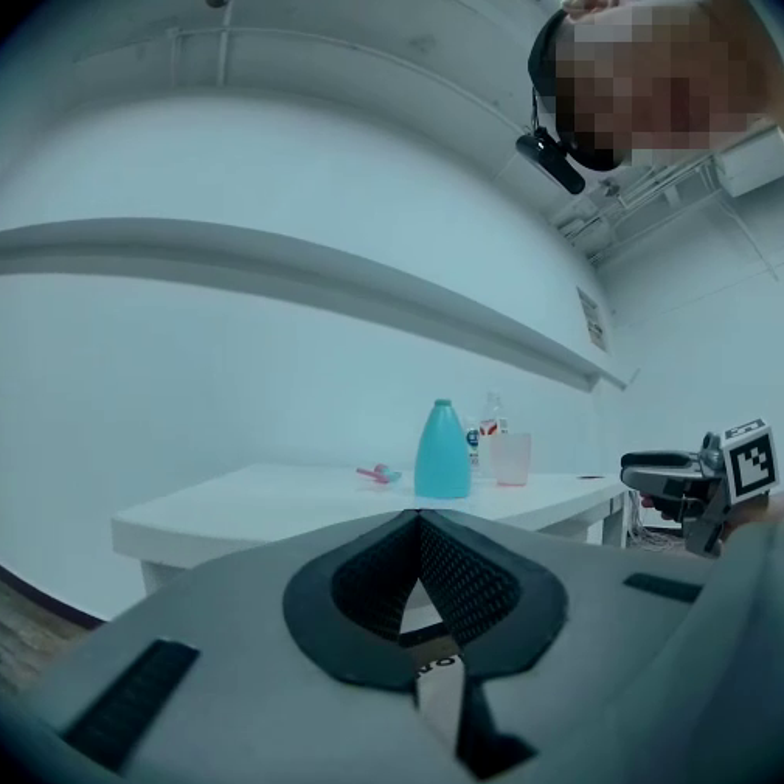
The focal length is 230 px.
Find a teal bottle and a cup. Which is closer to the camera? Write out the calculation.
Teal bottle: at (443, 460), depth ≈ 30.0 cm
Cup: at (509, 447), depth ≈ 39.7 cm
Compare the depths: 30.0 < 39.7
Closer to the camera: teal bottle
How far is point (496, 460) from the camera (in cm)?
41.6
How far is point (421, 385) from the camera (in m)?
0.931
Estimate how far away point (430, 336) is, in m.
1.004
